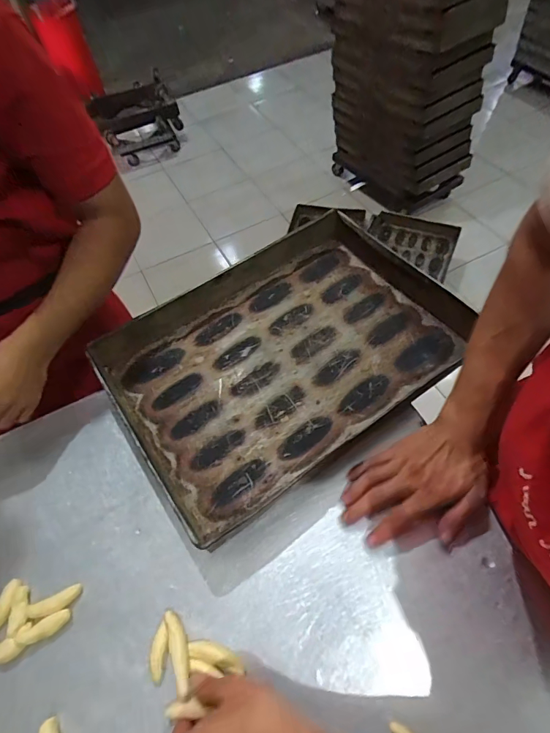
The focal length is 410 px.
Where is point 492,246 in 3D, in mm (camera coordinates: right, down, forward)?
(1048, -576, 1958)

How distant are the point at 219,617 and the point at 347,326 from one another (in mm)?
453

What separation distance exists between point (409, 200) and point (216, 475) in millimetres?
1898

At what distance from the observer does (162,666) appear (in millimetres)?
440

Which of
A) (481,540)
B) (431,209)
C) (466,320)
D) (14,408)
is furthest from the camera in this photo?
(431,209)

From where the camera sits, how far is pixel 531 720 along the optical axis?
400mm

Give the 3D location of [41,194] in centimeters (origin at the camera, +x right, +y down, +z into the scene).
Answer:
(-32.9, -24.1, 57.2)

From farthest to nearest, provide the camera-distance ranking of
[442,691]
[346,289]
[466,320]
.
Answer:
[346,289] → [466,320] → [442,691]

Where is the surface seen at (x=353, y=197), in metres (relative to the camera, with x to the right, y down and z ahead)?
(0.439, -0.946, 2.271)

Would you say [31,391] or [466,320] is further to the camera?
[466,320]

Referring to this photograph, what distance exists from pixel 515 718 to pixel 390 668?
12.2 centimetres

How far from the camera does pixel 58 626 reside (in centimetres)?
47.3

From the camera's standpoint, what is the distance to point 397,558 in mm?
489

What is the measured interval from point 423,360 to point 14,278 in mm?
670

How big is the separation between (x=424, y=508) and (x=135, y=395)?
44.1 cm

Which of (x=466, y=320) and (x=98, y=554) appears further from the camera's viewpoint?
(x=466, y=320)

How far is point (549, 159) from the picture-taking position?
209.3cm

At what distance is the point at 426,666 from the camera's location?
42.9 cm

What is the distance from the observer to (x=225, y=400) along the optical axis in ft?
2.045

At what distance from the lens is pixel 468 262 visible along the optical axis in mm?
1920

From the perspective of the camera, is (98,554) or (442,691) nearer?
(442,691)

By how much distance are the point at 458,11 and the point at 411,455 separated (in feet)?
5.547

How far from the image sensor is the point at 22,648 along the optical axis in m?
0.458
